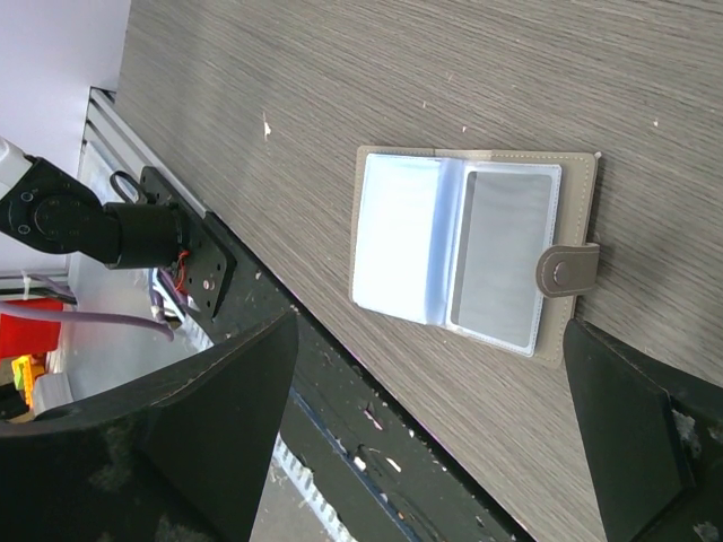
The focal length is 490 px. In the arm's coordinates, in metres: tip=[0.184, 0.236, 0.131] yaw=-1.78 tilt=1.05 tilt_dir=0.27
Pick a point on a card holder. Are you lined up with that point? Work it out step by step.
Card holder: pixel (473, 260)
Where the gripper would land, going straight down: (570, 307)
Gap right in the picture ≈ -0.054 m
Gap up in the picture ≈ 0.023 m
Picture right, in the arm's axes = (cos(yaw), sin(yaw)) = (cos(-1.78), sin(-1.78)) = (-0.208, -0.978)
Picture up, in the arm's axes = (-sin(yaw), cos(yaw)) = (0.978, -0.208)
Move = gap right × picture right + gap up × picture up = -0.054 × (-0.208, -0.978) + 0.023 × (0.978, -0.208) = (0.034, 0.048) m
New position = tip + move = (0.184, 0.236) + (0.034, 0.048) = (0.218, 0.284) m
Length of the move = √(0.034² + 0.048²) = 0.059 m
Lined up (within 0.02 m)? 0.059 ≥ 0.02, so no
